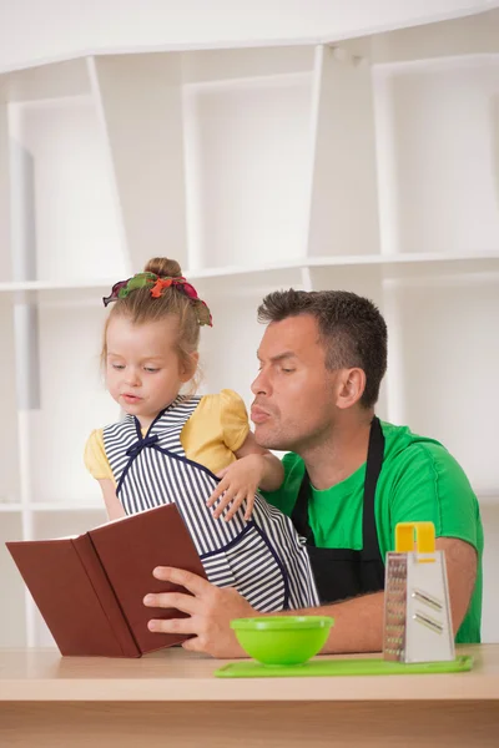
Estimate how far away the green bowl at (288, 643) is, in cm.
290.4
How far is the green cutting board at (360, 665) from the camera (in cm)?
287.9
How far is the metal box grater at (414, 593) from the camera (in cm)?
290.2
